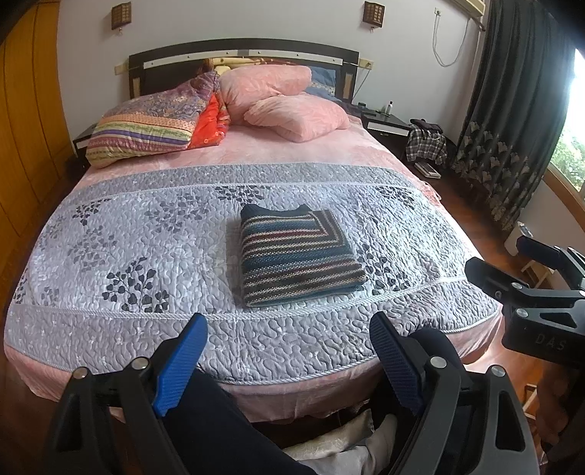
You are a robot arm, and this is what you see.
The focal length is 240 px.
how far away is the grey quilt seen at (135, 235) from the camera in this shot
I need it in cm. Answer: 57.1 centimeters
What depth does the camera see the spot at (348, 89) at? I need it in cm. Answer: 174.8 centimeters
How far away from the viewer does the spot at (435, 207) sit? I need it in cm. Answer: 89.3 centimeters
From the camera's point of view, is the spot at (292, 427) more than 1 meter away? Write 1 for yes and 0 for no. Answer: 0
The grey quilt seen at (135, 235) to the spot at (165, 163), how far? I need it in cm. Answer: 44.2 centimeters
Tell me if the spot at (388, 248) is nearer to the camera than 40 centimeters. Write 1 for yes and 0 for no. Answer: 0
